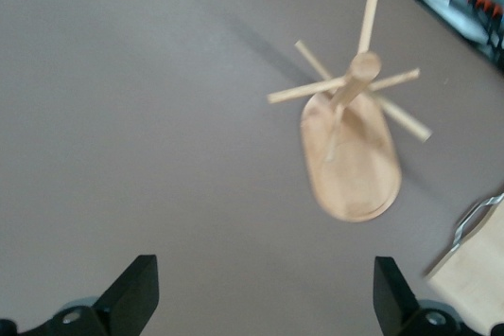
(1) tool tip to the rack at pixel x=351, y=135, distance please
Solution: Approx. 44 cm.
